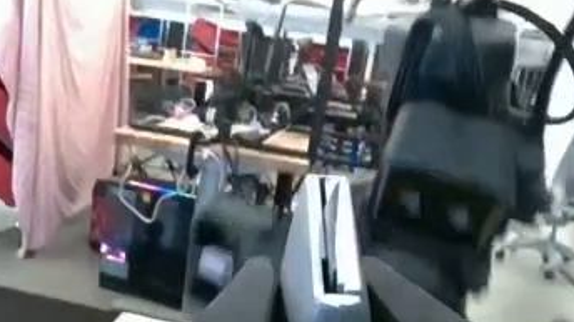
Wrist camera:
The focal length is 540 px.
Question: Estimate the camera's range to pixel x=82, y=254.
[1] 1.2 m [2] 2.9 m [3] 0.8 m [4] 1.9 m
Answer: [2]

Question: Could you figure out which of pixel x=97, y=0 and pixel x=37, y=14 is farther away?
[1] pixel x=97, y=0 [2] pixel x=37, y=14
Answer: [1]

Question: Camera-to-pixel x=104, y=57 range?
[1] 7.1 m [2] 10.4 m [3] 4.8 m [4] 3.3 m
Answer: [4]

